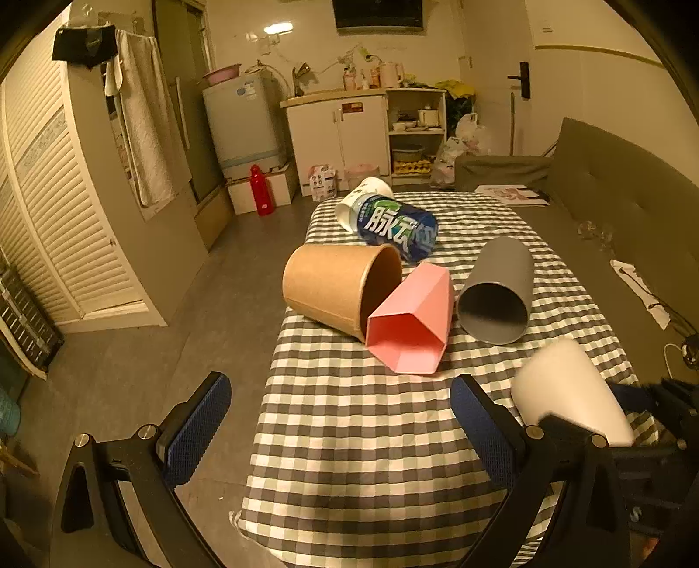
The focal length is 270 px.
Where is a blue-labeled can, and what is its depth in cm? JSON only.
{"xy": [384, 219], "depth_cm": 32.6}
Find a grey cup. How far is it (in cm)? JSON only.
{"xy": [493, 306], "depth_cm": 25.2}
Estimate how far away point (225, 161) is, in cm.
169.7
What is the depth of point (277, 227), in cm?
168.0
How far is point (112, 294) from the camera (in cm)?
101.0
